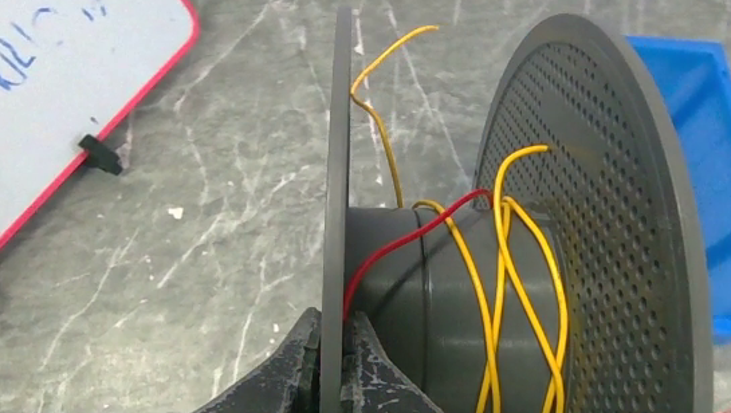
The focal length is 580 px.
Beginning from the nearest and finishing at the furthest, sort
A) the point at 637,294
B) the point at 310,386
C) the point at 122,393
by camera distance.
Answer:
the point at 310,386 < the point at 637,294 < the point at 122,393

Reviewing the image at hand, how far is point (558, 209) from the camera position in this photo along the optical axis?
164 millimetres

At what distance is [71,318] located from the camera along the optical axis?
1.462ft

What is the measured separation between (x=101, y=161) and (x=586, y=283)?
1.450ft

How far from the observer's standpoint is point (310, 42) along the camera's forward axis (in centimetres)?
60.7

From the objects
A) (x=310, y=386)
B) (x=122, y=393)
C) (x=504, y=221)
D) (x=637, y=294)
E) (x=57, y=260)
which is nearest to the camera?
(x=310, y=386)

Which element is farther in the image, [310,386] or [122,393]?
[122,393]

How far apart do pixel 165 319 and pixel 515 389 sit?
36.3 centimetres

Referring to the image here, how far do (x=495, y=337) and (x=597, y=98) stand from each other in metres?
0.066

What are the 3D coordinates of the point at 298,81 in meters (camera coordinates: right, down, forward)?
(-0.066, -0.122, 0.581)

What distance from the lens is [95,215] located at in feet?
1.612

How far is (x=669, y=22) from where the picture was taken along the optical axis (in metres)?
0.672

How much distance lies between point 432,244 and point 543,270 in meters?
0.031

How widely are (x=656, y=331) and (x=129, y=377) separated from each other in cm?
40.7

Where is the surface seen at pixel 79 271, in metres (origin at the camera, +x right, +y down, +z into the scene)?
(-0.232, 0.053, 0.465)

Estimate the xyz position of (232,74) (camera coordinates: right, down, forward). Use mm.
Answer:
(-130, -128, 577)

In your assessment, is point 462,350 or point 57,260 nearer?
point 462,350

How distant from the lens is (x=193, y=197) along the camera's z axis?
507 mm

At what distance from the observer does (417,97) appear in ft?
1.918

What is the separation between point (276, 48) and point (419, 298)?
19.28 inches

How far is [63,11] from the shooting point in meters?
0.466

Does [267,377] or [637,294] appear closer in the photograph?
[267,377]

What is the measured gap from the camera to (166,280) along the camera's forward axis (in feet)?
1.536
